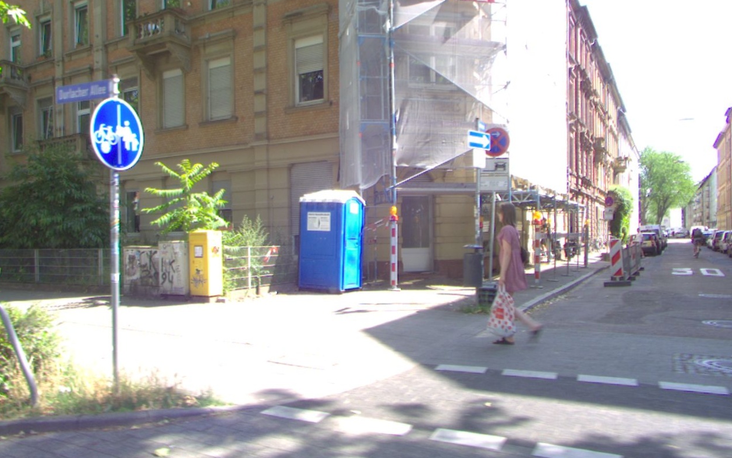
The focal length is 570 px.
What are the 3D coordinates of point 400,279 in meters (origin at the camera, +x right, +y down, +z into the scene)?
(0.97, 1.38, 16.48)

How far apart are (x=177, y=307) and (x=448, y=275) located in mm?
8929

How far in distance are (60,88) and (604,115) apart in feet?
187

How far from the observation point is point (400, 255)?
55.0ft

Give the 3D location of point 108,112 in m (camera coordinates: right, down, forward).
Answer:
(-2.22, -0.97, 4.75)

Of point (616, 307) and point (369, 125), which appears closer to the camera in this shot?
point (616, 307)

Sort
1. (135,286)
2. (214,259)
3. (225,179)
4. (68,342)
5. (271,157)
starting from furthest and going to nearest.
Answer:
(225,179) > (271,157) > (135,286) > (214,259) > (68,342)

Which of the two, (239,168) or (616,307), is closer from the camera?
(616,307)

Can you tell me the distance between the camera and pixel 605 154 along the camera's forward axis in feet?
183

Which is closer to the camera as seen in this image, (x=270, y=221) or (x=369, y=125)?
(x=369, y=125)

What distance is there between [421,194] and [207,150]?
311 inches

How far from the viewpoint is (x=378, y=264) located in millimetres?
16467

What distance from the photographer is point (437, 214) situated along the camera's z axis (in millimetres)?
17182

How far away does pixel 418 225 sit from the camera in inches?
682

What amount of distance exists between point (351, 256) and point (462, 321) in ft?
13.5

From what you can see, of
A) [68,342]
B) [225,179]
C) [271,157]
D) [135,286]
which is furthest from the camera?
[225,179]

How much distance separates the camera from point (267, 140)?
58.3 ft

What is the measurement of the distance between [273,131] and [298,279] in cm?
624

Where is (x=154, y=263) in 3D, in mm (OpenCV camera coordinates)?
(-4405, 683, 11516)

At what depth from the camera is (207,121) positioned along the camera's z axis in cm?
1915

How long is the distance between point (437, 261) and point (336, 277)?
16.9ft

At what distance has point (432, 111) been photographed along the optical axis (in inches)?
616

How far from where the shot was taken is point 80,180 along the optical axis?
14.8 meters
